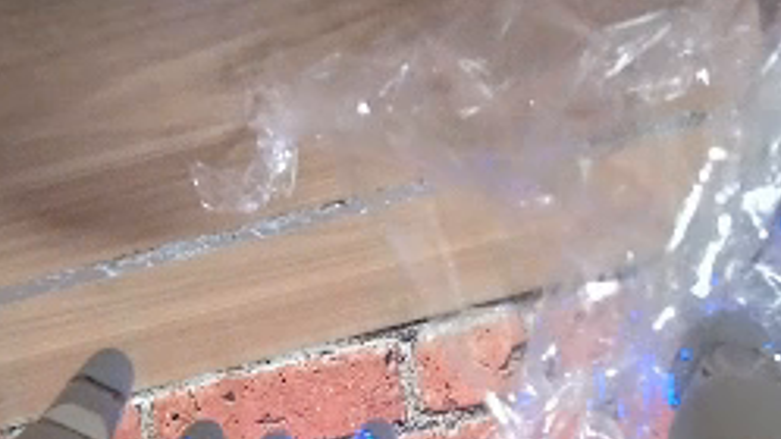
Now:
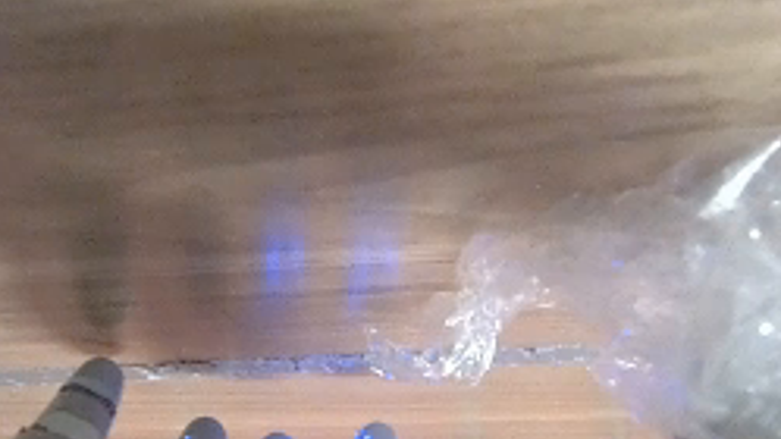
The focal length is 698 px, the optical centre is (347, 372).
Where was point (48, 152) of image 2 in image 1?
[38, 71]
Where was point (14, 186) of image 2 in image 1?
[8, 106]
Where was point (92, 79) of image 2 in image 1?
[74, 8]
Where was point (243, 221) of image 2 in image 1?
[185, 104]
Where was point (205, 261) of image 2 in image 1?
[156, 147]
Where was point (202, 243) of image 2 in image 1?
[153, 130]
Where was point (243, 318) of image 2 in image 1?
[187, 196]
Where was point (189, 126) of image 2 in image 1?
[143, 32]
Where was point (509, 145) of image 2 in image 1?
[370, 7]
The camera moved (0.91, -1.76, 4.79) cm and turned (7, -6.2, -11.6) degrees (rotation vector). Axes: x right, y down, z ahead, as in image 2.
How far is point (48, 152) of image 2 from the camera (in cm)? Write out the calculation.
In image 1: (38, 71)
Lens distortion: small, but non-square pixels can throw off triangulation
Depth by eye ≈ 10.6 cm
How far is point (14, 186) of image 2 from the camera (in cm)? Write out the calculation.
In image 1: (8, 106)
Lens distortion: small, but non-square pixels can throw off triangulation
Depth by eye ≈ 11.5 cm
